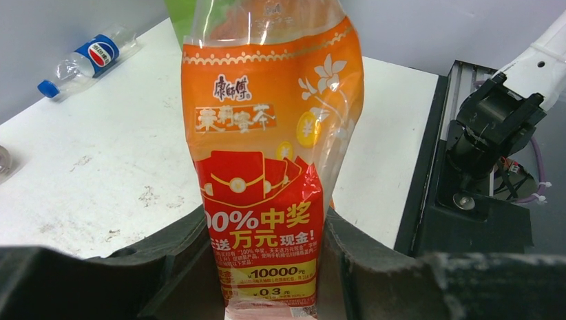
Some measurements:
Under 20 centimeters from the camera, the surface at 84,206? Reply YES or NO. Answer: NO
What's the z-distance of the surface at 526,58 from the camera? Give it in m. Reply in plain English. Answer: From where the picture was taken, the surface at 526,58 is about 0.354 meters away.
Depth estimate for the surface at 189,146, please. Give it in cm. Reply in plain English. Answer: The distance between the lens and the surface at 189,146 is 8.1 centimeters.
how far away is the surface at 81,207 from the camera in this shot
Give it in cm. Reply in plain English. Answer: Looking through the camera, the surface at 81,207 is about 42.7 centimeters away.
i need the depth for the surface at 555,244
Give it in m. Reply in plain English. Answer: The range from the camera to the surface at 555,244 is 0.397 meters.
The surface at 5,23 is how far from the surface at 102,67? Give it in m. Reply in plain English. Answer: From the surface at 102,67 to the surface at 5,23 it is 0.157 meters.
